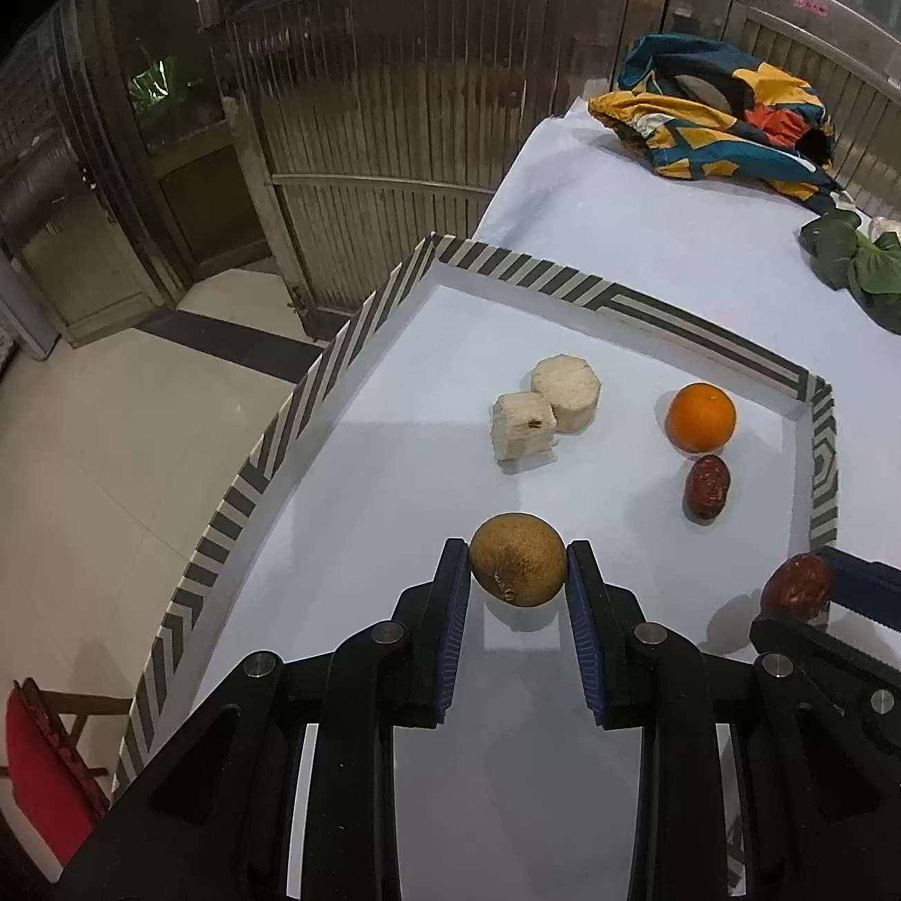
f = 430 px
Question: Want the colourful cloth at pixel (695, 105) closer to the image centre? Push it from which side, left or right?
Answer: right

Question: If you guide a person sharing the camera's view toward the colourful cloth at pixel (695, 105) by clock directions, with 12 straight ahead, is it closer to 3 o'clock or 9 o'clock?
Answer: 3 o'clock

